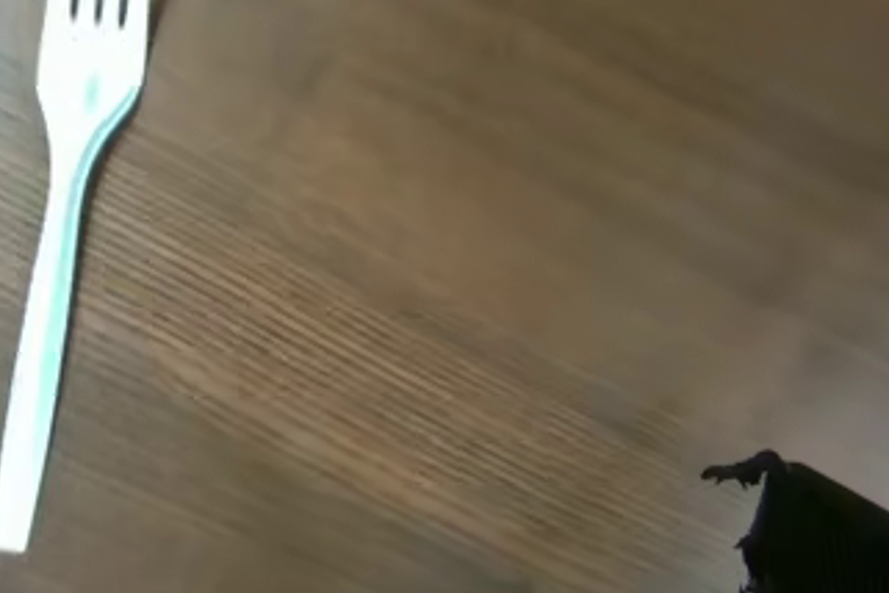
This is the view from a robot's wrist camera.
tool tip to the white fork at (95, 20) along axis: 16.1 centimeters.
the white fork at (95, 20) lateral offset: 6.1 centimeters left.
